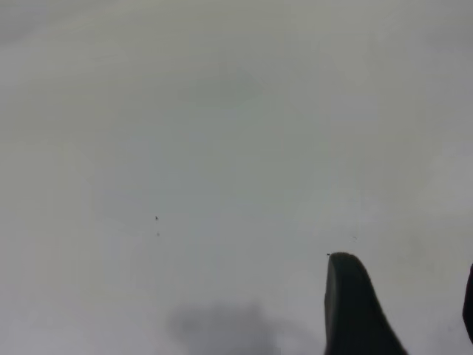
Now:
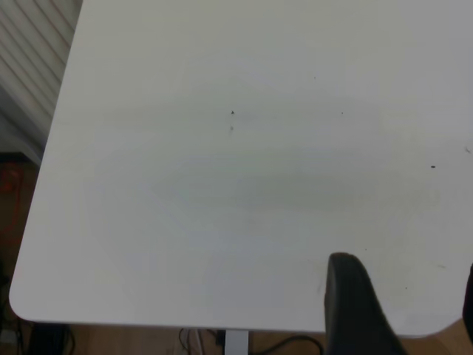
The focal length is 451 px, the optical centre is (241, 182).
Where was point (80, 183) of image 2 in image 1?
[23, 313]
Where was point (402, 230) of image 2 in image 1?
[308, 320]
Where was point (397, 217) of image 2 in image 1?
[303, 309]
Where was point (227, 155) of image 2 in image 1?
[156, 268]
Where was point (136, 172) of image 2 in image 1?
[74, 295]
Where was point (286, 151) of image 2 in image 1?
[207, 258]
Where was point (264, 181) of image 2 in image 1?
[192, 290]
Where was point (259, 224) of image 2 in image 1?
[192, 331]
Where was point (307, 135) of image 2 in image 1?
[224, 241]
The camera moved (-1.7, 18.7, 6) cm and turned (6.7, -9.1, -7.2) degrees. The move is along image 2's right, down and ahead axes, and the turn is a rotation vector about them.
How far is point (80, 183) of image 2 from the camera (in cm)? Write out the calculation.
Match in image 1: (23, 313)
Lens distortion: small
Corrected for the turn = (23, 313) rotated by (-6.7, 9.1, 7.2) degrees = (82, 338)
Shift in y = 338 - 183 = 155 px
Pixels from centre = 338 - 182 = 156 px
Depth = (focal length * move down - pixels from centre * move ahead) / shift = (451 * 18.7 - 156 * 6) / 155 = (8433.7 - 936) / 155 = 7497.7 / 155 = 48.4 cm
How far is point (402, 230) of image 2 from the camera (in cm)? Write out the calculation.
Match in image 1: (308, 320)
Lens distortion: small
Corrected for the turn = (308, 320) rotated by (-6.7, 9.1, 7.2) degrees = (365, 399)
Shift in y = 399 - 230 = 169 px
Pixels from centre = 399 - 182 = 217 px
Depth = (focal length * move down - pixels from centre * move ahead) / shift = (451 * 18.7 - 217 * 6) / 169 = (8433.7 - 1302) / 169 = 7131.7 / 169 = 42.2 cm
